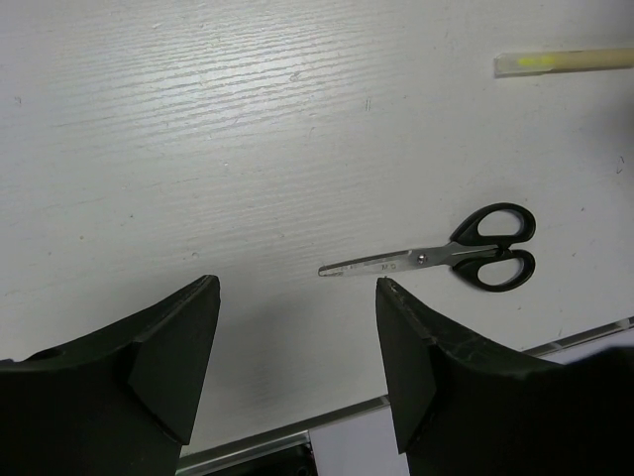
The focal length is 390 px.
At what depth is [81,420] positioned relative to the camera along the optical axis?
0.206 feet

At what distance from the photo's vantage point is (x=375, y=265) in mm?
264

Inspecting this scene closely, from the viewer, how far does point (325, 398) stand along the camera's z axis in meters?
0.274

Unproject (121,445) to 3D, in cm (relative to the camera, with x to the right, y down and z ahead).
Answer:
(-3.7, 4.0, 7.6)

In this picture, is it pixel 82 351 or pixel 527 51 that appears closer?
pixel 82 351

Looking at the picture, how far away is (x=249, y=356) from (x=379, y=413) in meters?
0.107

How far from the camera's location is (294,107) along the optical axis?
0.774 feet

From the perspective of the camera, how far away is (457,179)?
266mm

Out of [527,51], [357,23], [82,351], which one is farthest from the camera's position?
[527,51]

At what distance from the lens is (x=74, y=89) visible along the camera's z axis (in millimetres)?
210

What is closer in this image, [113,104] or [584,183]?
[113,104]

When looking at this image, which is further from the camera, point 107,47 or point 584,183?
point 584,183

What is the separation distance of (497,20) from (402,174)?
118 millimetres

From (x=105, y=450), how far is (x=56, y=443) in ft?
0.046

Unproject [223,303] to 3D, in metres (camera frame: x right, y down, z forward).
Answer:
(-0.055, 0.039, 0.247)

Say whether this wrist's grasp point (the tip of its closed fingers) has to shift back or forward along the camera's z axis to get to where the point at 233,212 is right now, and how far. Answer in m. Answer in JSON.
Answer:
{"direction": "forward", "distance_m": 0.090}

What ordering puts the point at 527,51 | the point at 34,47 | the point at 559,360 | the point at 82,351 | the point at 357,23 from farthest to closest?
1. the point at 559,360
2. the point at 527,51
3. the point at 357,23
4. the point at 34,47
5. the point at 82,351

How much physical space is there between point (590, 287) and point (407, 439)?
0.944 ft

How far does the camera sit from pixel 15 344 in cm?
22.6

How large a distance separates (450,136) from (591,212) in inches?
5.34

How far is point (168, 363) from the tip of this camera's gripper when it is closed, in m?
0.061

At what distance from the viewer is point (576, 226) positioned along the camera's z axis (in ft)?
0.963

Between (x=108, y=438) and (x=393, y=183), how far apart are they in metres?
0.221

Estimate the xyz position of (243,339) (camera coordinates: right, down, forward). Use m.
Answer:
(-0.043, 0.064, 0.254)

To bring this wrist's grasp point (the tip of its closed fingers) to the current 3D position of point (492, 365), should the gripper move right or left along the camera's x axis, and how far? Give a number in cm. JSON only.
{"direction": "right", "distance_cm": 3.7}

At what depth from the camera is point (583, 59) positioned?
265mm

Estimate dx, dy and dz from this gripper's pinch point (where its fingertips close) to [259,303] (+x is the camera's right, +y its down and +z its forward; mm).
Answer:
(-27, 23, 103)
